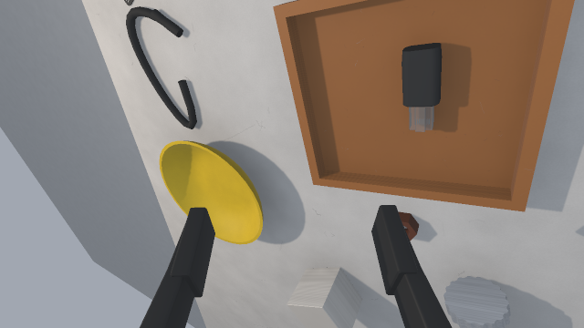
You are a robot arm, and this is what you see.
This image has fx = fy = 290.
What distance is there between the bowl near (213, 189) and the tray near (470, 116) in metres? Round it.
They're about 0.24 m apart.
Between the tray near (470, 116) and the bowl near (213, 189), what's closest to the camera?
Going with the tray.
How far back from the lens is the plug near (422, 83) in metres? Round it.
About 0.15 m from the camera.
